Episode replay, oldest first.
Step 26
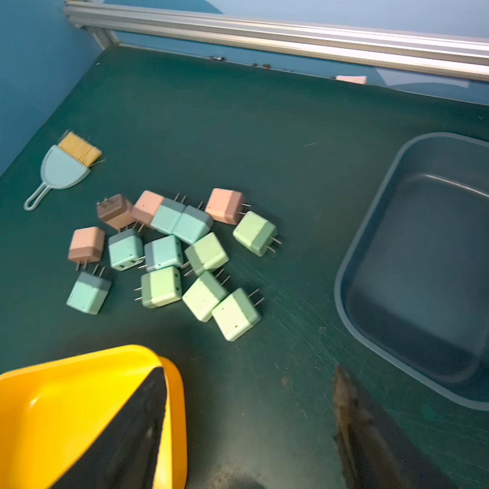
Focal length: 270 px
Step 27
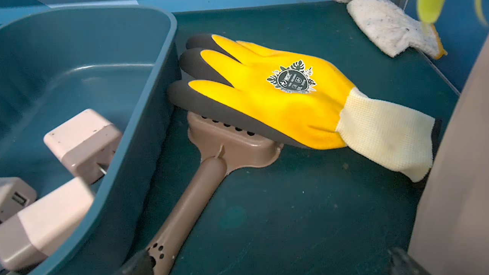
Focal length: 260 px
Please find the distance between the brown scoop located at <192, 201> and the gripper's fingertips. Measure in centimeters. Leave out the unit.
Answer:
10.5
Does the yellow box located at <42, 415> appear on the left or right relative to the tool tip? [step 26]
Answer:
left
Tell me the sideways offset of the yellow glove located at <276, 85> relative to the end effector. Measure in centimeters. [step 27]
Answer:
0.7 right
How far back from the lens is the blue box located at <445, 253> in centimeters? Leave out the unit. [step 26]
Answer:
32.4
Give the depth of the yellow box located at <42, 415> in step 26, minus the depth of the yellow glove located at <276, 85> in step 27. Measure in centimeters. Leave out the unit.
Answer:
13.4
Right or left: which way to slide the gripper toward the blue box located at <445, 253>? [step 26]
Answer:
right
